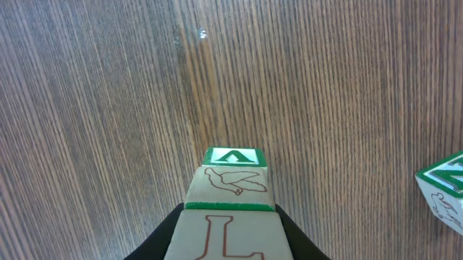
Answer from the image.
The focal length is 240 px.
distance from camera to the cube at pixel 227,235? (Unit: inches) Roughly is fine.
Estimated at 3 inches.
